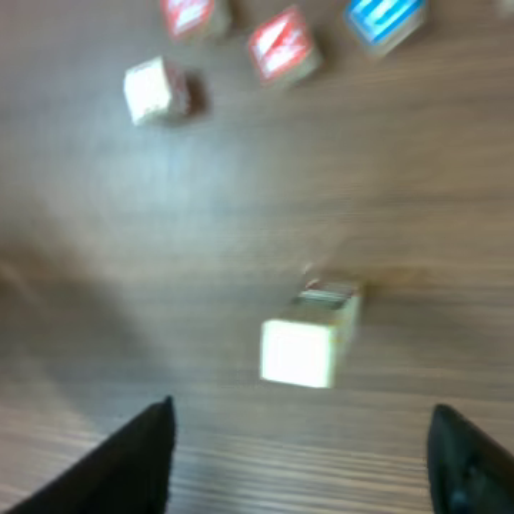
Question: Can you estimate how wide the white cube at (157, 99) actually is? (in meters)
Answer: Approximately 0.042 m.

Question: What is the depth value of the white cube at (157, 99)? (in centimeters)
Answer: Approximately 31.6 cm.

